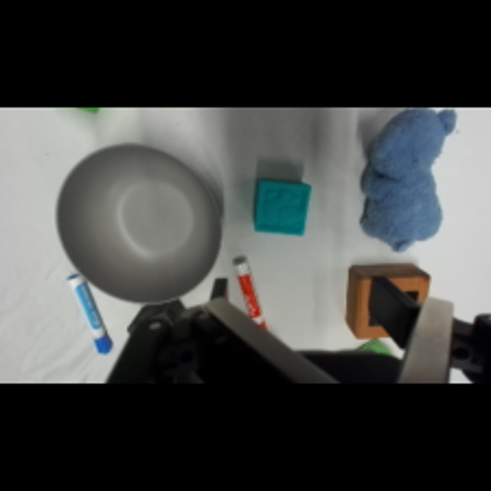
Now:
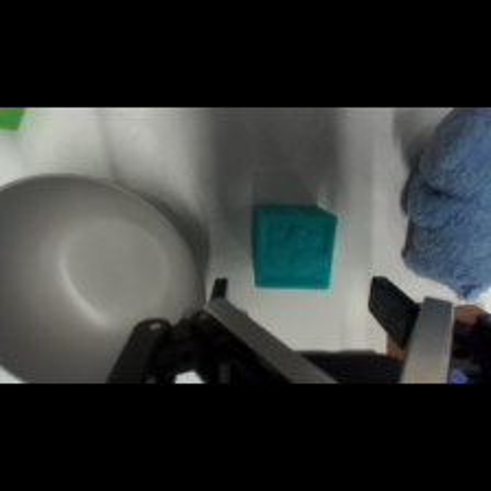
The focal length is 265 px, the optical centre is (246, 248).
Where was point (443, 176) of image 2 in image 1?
[380, 163]
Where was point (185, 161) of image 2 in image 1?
[211, 143]
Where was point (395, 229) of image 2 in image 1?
[355, 201]
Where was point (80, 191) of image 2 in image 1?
[141, 158]
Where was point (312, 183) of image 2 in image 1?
[298, 164]
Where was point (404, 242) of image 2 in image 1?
[362, 212]
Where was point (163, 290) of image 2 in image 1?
[188, 235]
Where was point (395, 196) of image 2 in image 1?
[356, 178]
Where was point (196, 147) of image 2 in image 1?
[219, 134]
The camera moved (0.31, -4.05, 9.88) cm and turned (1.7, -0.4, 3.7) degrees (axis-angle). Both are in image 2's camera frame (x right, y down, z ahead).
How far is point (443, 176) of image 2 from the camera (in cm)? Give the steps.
Same point in image 1: (380, 163)
Lens distortion: small
With the camera's turn undone = (380, 163) rotated by (-1.7, 0.4, -3.7) degrees = (376, 163)
Parallax in x = 376 - 443 = -67 px
Pixels from centre = 376 - 246 = 130 px
Depth = (focal length * move right - pixels from centre * move ahead) / parallax = (265 * 0.31 - 130 * 9.88) / (-67) = (82.15 - 1284.4) / (-67) = -1202.25 / (-67) = 17.9 cm
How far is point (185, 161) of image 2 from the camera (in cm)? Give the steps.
Same point in image 1: (211, 143)
Lens distortion: small
With the camera's turn undone = (211, 143) rotated by (-1.7, 0.4, -3.7) degrees = (207, 154)
Parallax in x = 207 - 185 = 22 px
Pixels from centre = 207 - 246 = -39 px
Depth = (focal length * move right - pixels from centre * move ahead) / parallax = (265 * 0.31 - (-39) * 9.88) / 22 = (82.15 - (-385.32)) / 22 = 467.47 / 22 = 21.2 cm
